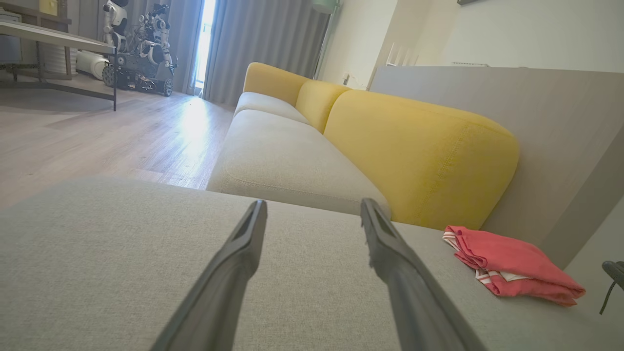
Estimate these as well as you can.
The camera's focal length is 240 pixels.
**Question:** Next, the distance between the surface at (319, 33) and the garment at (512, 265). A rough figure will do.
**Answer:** They're about 149 inches apart.

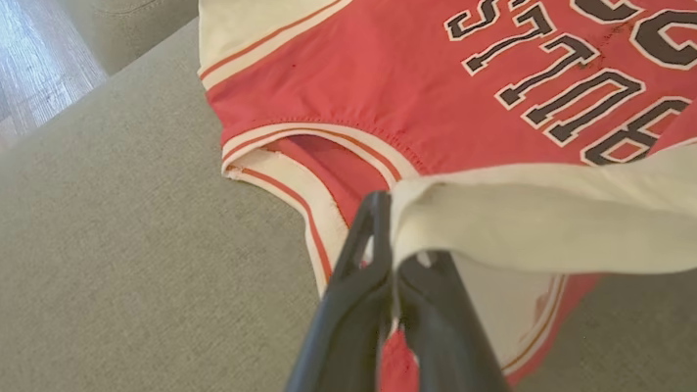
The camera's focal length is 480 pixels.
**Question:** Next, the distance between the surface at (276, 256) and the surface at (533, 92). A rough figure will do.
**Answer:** They're about 6 inches apart.

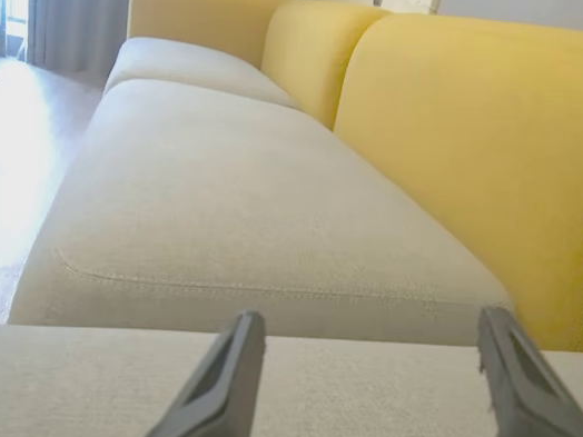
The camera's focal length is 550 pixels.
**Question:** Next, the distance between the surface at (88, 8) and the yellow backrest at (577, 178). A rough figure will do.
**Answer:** They're about 130 inches apart.

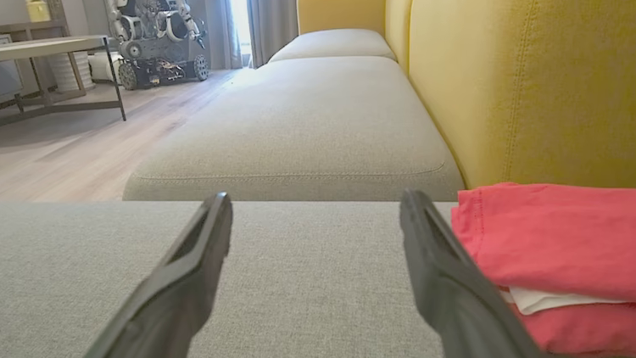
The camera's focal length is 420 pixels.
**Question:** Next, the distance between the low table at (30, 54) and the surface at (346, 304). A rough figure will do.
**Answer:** They're about 86 inches apart.

